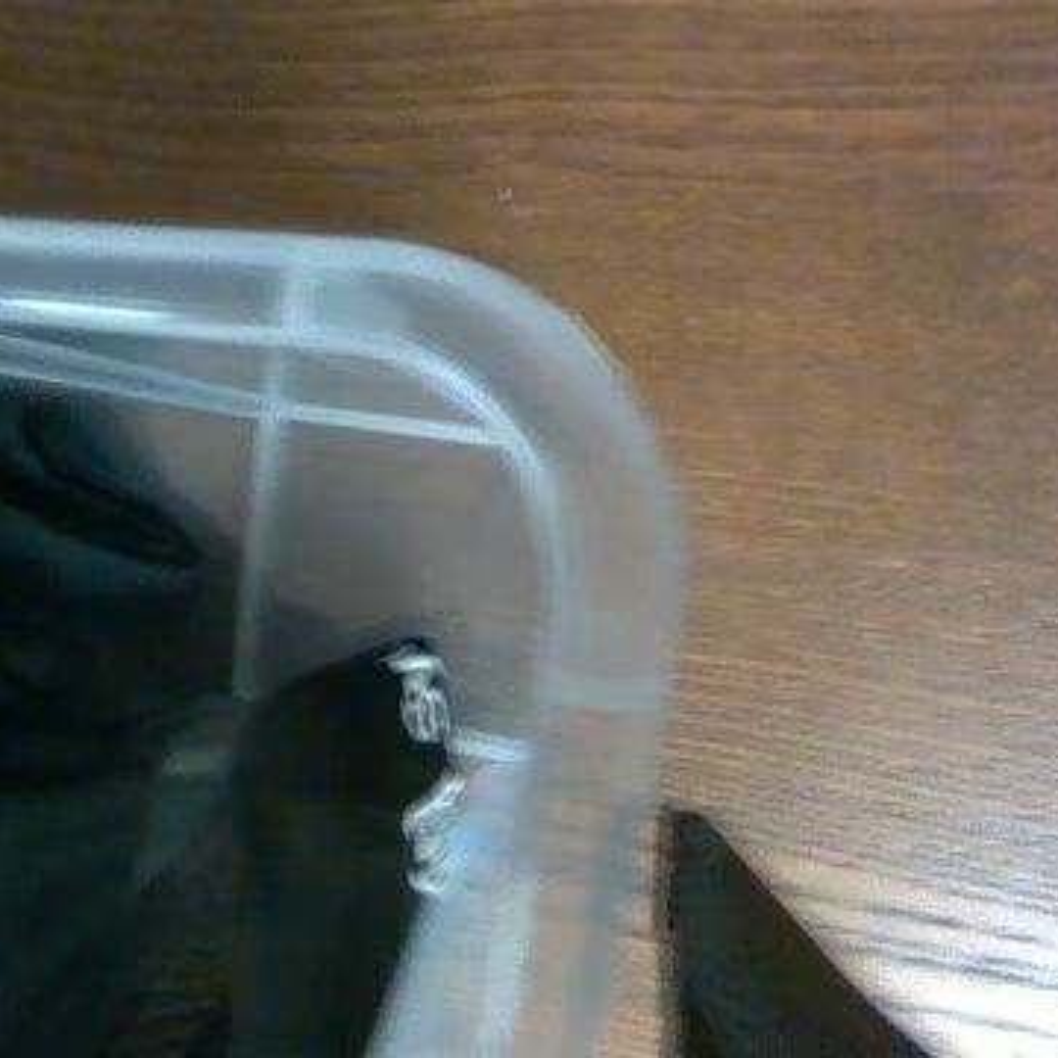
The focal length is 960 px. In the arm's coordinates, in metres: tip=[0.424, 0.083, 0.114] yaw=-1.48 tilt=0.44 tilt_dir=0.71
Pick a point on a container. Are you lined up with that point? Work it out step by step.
Container: pixel (365, 398)
Going straight down, the gripper lands at: (559, 643)
Error right in the image ≈ -0.044 m
Error up in the image ≈ 0.054 m
Image right, in the arm's axes = (cos(yaw), sin(yaw)) = (cos(-1.48), sin(-1.48)) = (0.091, -0.996)
Image up, in the arm's axes = (-sin(yaw), cos(yaw)) = (0.996, 0.091)
Move = error right * image right + error up * image up = -0.044 * (0.091, -0.996) + 0.054 * (0.996, 0.091) = (0.050, 0.049) m
Target = tip + move = (0.424, 0.083) + (0.050, 0.049) = (0.474, 0.132) m
Length of the move = sqrt(0.050^2 + 0.049^2) = 0.070 m
Lined up (within 0.02 m)? 0.070 >= 0.02, so no
